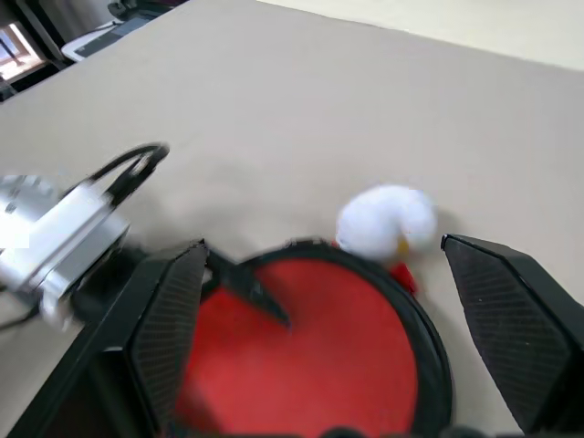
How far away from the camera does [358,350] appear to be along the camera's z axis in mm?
212

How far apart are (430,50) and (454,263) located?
1.268 ft

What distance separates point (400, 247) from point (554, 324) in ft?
0.599

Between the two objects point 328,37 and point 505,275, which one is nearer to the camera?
point 505,275

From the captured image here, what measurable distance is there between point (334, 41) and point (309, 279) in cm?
34.1

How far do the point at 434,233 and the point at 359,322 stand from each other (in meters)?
0.080

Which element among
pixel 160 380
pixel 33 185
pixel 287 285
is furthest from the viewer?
pixel 287 285

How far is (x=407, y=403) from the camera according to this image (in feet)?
0.635

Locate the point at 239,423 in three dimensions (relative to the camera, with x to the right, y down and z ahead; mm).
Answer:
(-28, 116, 204)

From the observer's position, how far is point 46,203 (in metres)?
0.170

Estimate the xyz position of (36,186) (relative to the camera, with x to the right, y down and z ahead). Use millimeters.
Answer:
(-125, -17, 176)

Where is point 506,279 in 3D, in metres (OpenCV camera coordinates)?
(0.045, 0.012, 0.074)

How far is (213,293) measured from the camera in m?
0.246

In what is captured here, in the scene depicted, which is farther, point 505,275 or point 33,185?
point 33,185

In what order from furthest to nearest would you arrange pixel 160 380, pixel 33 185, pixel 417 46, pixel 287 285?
pixel 417 46, pixel 287 285, pixel 33 185, pixel 160 380

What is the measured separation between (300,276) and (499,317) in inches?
6.75

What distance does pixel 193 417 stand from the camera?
20.9 cm

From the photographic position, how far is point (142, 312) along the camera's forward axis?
0.210 ft

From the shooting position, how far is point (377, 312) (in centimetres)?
22.2

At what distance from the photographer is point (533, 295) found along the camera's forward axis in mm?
67

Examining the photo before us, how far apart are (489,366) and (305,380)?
0.146m

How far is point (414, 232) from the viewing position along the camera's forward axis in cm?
24.0

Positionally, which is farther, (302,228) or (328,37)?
(328,37)
